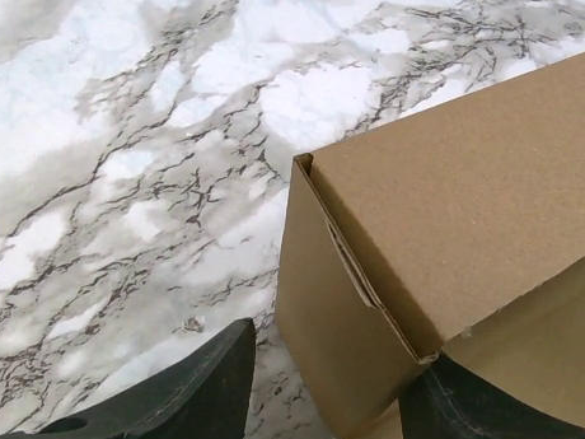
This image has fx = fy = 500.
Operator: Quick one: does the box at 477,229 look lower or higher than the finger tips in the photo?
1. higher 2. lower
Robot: 1
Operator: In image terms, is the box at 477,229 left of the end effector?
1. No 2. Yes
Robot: 1
